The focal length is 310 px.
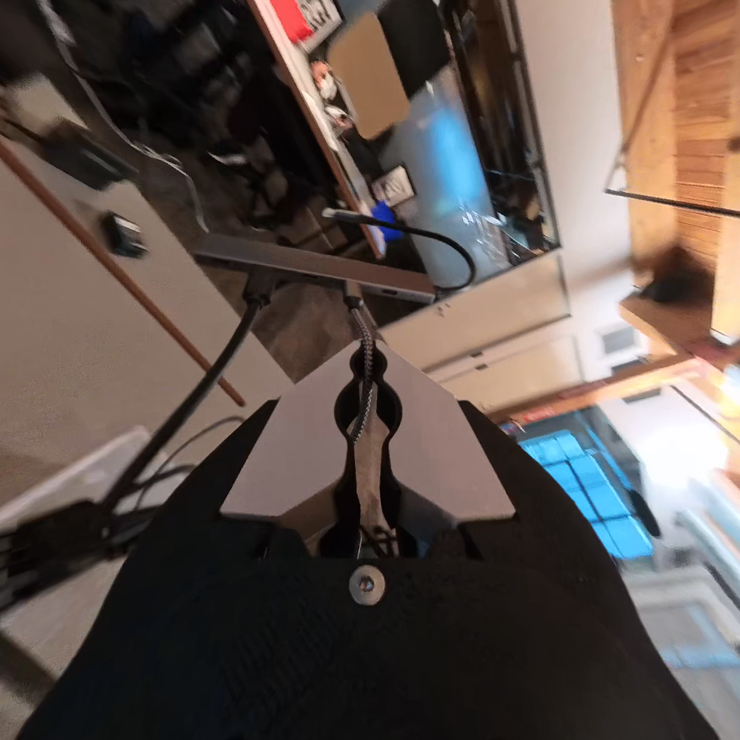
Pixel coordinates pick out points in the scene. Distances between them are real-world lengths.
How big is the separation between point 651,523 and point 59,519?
362.9 centimetres

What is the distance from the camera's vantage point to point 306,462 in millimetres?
76

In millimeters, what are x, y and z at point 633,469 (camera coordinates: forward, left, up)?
(4250, -3601, -1364)

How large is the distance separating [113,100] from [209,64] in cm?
47.3

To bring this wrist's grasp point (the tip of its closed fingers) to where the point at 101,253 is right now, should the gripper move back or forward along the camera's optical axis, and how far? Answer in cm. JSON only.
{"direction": "forward", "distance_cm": 29.5}

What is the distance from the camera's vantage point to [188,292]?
0.570 m

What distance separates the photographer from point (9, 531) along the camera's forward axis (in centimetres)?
18.3

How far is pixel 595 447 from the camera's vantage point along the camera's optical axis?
4812 millimetres

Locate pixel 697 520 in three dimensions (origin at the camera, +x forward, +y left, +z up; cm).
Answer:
(381.6, -402.9, -185.5)

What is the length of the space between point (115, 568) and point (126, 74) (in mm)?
2068

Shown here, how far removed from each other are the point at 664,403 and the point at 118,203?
5.485m

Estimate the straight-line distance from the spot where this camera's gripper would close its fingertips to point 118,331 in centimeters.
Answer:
44.8

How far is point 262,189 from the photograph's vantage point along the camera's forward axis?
226.3 cm

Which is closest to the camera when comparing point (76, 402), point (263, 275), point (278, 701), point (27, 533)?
point (278, 701)

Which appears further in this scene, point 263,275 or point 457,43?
point 457,43

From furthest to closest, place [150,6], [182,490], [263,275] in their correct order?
1. [150,6]
2. [263,275]
3. [182,490]

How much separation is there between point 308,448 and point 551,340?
4.907m

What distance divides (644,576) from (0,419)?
7.429 meters

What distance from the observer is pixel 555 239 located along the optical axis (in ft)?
11.733

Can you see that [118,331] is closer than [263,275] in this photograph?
No

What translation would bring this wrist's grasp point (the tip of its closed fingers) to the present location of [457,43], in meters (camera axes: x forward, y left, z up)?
(2.696, -0.801, 2.984)

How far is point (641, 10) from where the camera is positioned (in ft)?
8.058

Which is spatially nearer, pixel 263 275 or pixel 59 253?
pixel 263 275

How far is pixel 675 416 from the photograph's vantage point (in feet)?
12.534

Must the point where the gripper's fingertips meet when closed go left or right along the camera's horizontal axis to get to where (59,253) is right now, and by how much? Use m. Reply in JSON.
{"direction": "left", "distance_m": 0.398}

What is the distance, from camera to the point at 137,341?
44.9 centimetres

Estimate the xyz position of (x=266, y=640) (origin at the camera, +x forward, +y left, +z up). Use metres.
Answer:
(0.044, 0.015, -0.039)
